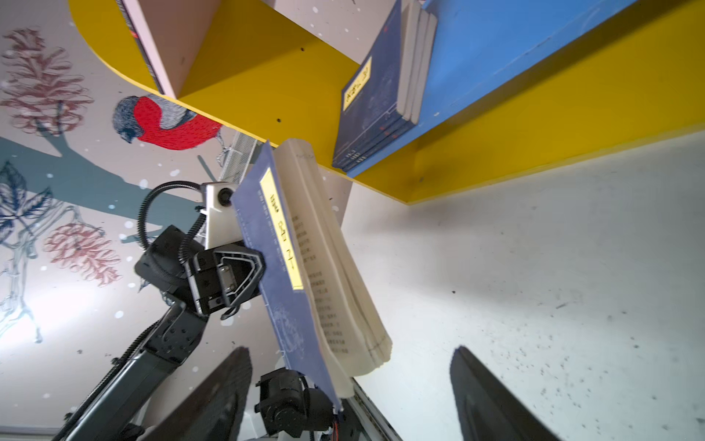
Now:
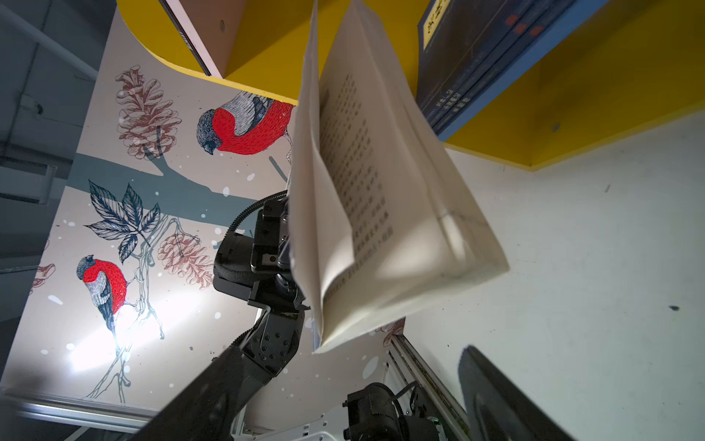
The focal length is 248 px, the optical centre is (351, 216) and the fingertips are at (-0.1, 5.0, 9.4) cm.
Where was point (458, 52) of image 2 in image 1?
[359, 129]
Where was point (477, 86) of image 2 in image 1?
[369, 152]
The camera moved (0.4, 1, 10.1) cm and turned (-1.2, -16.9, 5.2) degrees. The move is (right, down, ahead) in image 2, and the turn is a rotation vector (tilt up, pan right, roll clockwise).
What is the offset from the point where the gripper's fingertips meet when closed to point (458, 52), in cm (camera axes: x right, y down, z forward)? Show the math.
In image 1: (359, 129)
Lens distortion: small
Without the rotation = (359, 129) rotated by (1.2, 16.9, -5.2) degrees = (427, 115)
Disparity in y = 115 - 52 = 63 px
Pixels from centre = 115 - 216 = -101 px
Depth = (focal length · move down - pixels from centre · move ahead) / disparity = (248 · 1 - (-101) · 10.1) / 63 = (248 - (-1020.1)) / 63 = 1268.1 / 63 = 20.1 cm
Right of the camera ≈ 8.8 cm
Down from the camera ≈ -12.5 cm
Offset = (right, down, depth) - fingertips = (8.8, -12.5, 20.1) - (-0.1, 5.0, 9.4) = (8.9, -17.5, 10.7) cm
Between the fingers? no
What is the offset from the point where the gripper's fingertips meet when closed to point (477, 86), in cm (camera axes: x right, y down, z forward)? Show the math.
In image 1: (369, 152)
Lens distortion: small
Without the rotation = (369, 152) rotated by (1.2, 16.9, -5.2) degrees = (440, 137)
Disparity in y = 137 - 86 = 51 px
Pixels from centre = 137 - 216 = -79 px
Depth = (focal length · move down - pixels from centre · move ahead) / disparity = (248 · 1 - (-79) · 10.1) / 51 = (248 - (-797.9)) / 51 = 1045.9 / 51 = 20.5 cm
Right of the camera ≈ 10.4 cm
Down from the camera ≈ -10.1 cm
Offset = (right, down, depth) - fingertips = (10.4, -10.1, 20.5) - (-0.1, 5.0, 9.4) = (10.5, -15.1, 11.1) cm
Between the fingers? no
